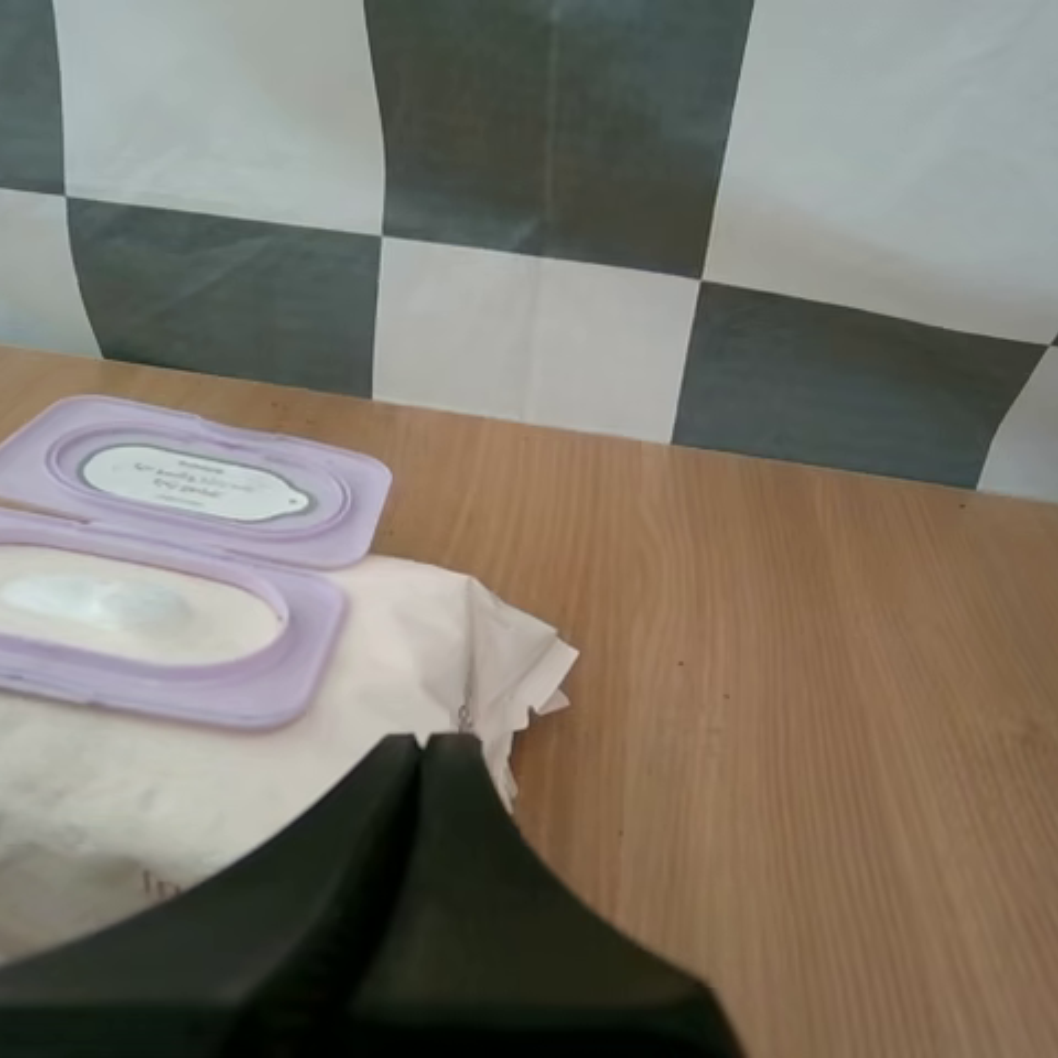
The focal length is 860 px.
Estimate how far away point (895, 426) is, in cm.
41.9
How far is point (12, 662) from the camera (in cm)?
17.9
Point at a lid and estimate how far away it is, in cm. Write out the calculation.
Location: (184, 479)
Edge pixels: (6, 440), (376, 523)
Apparent span = sqrt((376 - 6)^2 + (523 - 440)^2) = 379 px
Actual span: about 11.0 cm
Depth = focal length * actual span / apparent span = 860 * 11.0 / 379 = 25.0 cm
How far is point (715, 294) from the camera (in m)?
0.399
